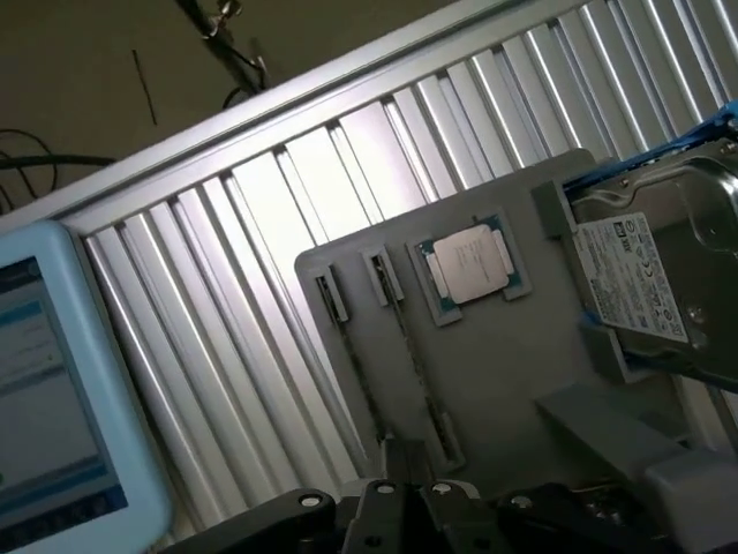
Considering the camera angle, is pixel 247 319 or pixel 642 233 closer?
pixel 642 233

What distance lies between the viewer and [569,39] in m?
0.300

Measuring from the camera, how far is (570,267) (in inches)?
11.44

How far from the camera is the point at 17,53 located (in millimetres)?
1224

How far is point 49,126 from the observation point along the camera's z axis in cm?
121.4

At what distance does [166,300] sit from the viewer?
30.9 cm

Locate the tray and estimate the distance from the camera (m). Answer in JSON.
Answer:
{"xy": [520, 357], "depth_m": 0.297}

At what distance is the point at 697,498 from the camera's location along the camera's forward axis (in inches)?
6.29

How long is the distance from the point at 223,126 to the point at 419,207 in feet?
0.465

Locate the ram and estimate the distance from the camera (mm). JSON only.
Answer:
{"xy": [407, 345], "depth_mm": 295}

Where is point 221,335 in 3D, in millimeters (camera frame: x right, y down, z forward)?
(-99, 36, 309)

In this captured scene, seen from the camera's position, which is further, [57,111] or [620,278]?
[57,111]

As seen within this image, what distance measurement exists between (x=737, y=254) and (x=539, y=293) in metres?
0.141

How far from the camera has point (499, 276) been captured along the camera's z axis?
0.926ft

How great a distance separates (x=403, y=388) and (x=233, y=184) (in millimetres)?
178

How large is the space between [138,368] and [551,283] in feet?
0.931

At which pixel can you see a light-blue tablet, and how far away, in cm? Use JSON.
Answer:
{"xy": [46, 381], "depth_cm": 27.8}

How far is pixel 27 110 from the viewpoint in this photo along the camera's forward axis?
4.001 ft

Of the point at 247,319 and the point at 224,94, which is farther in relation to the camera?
the point at 224,94

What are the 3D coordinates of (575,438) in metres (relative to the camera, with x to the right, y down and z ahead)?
(0.111, 0.083, 0.240)
